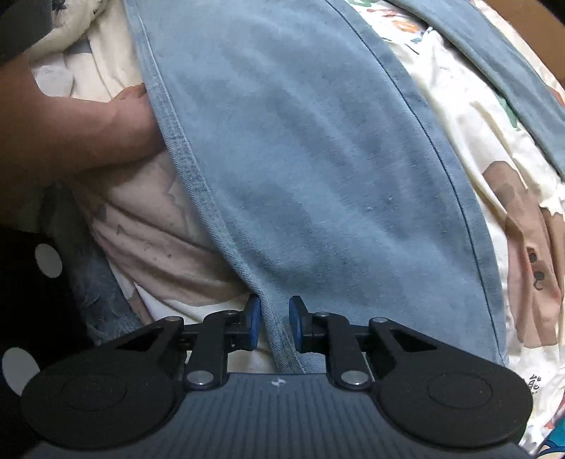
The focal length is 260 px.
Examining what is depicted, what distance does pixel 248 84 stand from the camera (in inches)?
6.59

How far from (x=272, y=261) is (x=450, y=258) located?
136 millimetres

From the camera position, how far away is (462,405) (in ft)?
0.132

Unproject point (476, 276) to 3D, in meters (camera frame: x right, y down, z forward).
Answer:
(0.155, 0.029, 0.173)

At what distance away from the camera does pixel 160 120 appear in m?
0.152

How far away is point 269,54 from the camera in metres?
0.170

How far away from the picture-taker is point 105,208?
0.168 m

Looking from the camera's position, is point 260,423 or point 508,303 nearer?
point 260,423

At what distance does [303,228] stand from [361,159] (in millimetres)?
66

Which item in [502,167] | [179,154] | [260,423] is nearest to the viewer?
[260,423]

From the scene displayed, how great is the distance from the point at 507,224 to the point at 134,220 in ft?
1.086

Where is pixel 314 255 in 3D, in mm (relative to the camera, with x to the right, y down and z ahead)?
(17, 8, 163)

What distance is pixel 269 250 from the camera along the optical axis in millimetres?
160

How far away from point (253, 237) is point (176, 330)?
0.290ft

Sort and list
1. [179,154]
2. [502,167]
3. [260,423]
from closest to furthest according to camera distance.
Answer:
[260,423], [179,154], [502,167]

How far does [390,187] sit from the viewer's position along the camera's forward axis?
0.567 feet

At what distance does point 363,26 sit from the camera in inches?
6.94

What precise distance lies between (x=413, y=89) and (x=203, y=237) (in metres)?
0.203

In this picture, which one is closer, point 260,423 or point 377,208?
point 260,423

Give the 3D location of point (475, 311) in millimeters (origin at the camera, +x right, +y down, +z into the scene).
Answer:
(157, 59, 172)

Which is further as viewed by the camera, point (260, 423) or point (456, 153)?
point (456, 153)

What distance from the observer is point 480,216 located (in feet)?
0.559

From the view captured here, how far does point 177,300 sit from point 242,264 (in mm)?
62
